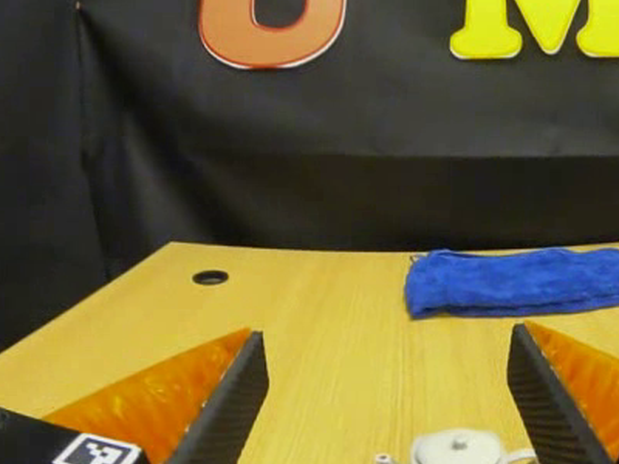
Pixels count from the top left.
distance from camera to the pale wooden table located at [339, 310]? 23.3 inches
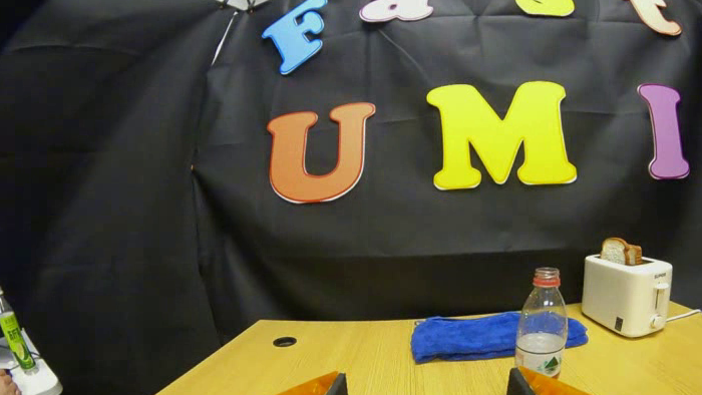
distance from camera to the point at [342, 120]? 31.8 inches
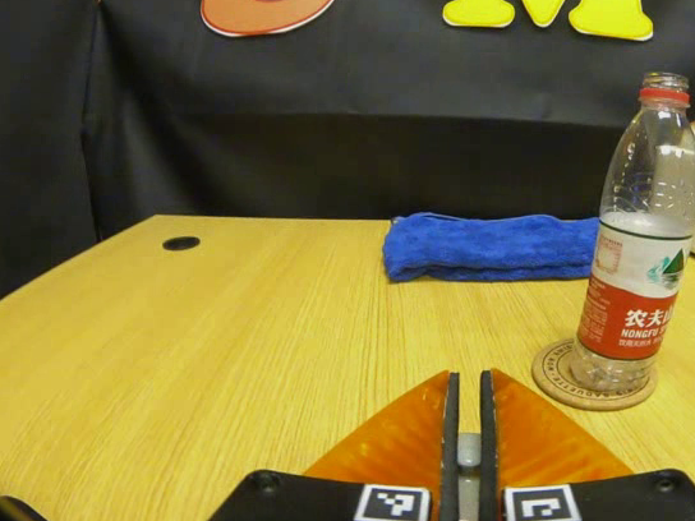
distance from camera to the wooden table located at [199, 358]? 11.1 inches
